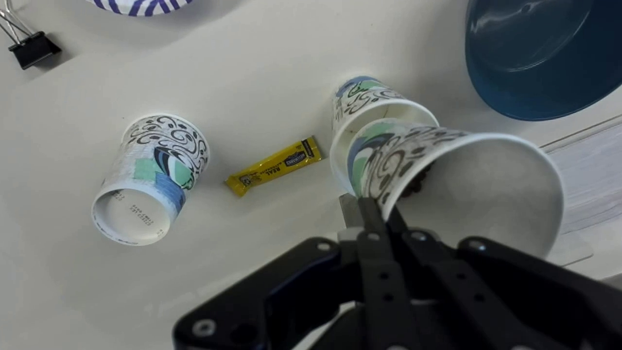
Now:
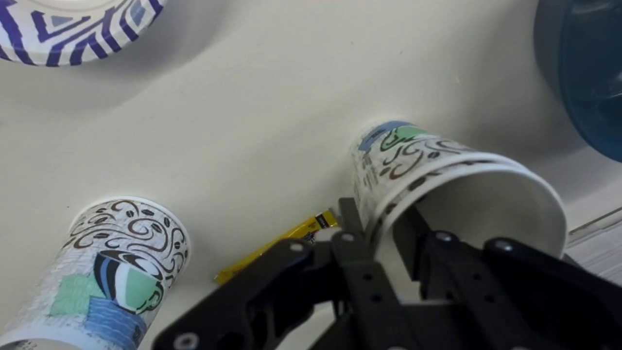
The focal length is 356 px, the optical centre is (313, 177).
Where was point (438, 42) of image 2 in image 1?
[398, 20]
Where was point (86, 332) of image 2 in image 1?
[157, 190]
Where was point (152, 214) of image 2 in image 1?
[185, 127]
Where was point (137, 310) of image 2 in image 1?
[181, 186]
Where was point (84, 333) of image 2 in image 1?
[156, 190]
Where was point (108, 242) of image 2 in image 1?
[160, 141]
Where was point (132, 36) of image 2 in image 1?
[188, 0]
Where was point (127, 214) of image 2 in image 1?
[169, 125]
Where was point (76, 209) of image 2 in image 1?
[129, 120]
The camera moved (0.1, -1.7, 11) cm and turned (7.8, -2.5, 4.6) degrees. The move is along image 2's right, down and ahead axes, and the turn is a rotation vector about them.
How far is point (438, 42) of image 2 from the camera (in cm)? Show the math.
Match in image 1: (398, 20)
Lens distortion: small
Without the rotation = (398, 20) rotated by (-7.8, 2.5, -4.6) degrees = (399, 67)
Parallax in x = 399 - 438 = -39 px
Pixels from centre = 399 - 313 = 86 px
Depth = (focal length × move right - pixels from centre × move ahead) / parallax = (356 × 0.1 - 86 × 11) / (-39) = (35.6 - 946) / (-39) = -910.4 / (-39) = 23.3 cm
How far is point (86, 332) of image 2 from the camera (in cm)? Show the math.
Match in image 1: (157, 190)
Lens distortion: small
Without the rotation = (157, 190) rotated by (-7.8, 2.5, -4.6) degrees = (176, 250)
Parallax in x = 176 - 86 = 90 px
Pixels from centre = 176 - 313 = -137 px
Depth = (focal length × move right - pixels from centre × move ahead) / parallax = (356 × 0.1 - (-137) × 11) / 90 = (35.6 - (-1507)) / 90 = 1542.6 / 90 = 17.1 cm
